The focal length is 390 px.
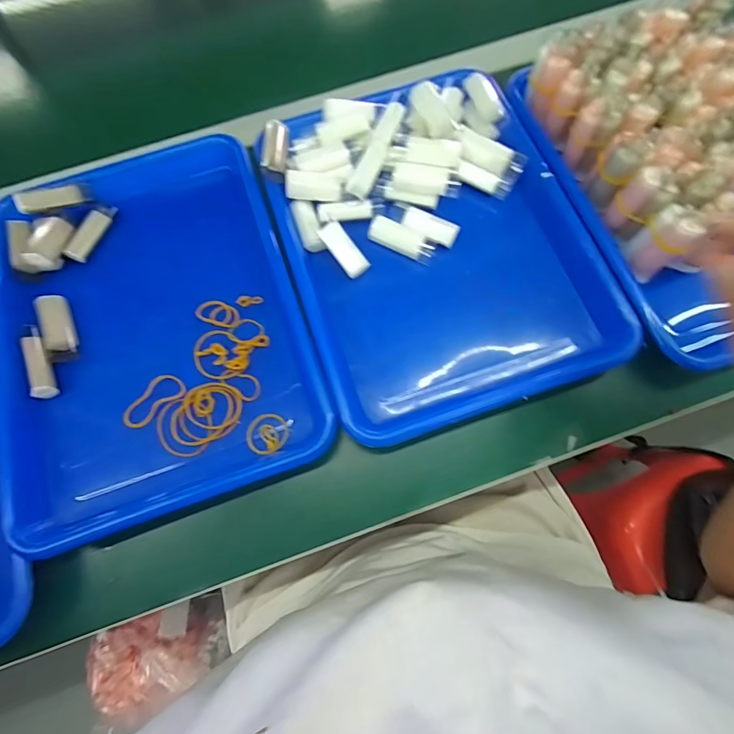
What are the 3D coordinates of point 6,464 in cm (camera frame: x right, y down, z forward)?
(-26.6, 7.2, 28.4)

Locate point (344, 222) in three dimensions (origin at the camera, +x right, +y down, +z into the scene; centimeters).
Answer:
(-2.1, -13.1, 35.1)

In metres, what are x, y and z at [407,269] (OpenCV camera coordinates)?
(0.037, -0.089, 0.351)

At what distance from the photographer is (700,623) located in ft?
0.798

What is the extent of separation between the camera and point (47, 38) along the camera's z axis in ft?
3.876

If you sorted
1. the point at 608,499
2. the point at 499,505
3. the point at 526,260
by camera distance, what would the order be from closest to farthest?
the point at 526,260, the point at 499,505, the point at 608,499

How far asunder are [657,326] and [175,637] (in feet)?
3.235

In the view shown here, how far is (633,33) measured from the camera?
341 mm

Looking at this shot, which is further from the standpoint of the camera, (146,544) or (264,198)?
(264,198)

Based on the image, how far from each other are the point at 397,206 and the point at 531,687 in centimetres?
36.0

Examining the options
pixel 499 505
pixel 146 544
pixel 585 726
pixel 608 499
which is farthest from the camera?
pixel 608 499

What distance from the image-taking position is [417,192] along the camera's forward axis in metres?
0.357

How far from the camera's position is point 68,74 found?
1310mm

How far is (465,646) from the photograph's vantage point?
0.233 metres

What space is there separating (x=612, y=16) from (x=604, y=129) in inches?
4.21

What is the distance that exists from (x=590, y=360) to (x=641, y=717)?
22.1 centimetres

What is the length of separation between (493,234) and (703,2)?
268 mm

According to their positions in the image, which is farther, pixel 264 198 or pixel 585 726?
pixel 264 198

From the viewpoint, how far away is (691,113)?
315mm

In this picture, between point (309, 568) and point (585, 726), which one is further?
point (309, 568)

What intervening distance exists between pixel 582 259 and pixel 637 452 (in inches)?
26.70

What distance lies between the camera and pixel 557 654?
224 mm

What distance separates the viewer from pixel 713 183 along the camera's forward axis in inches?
11.58
